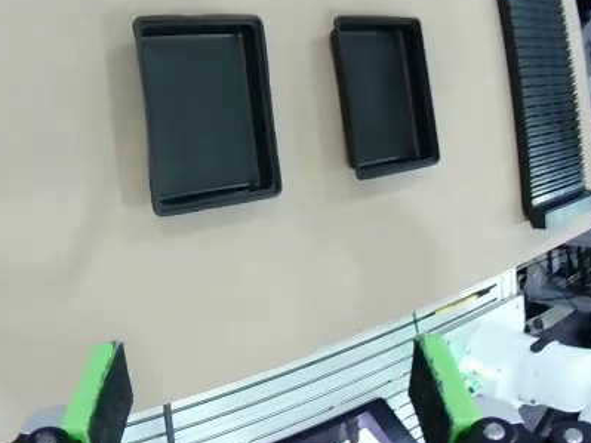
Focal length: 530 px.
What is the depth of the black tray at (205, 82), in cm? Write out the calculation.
True size ≈ 18.8 cm
Edges: (196, 16), (218, 205)
Apparent size = √((218 − 196)² + (205 − 16)²) = 190 px
Distance = focal length × true size / apparent size = 530 × 18.8 / 190 = 52.4 cm
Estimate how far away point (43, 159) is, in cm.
46.8
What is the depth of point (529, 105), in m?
0.77
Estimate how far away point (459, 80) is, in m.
0.72
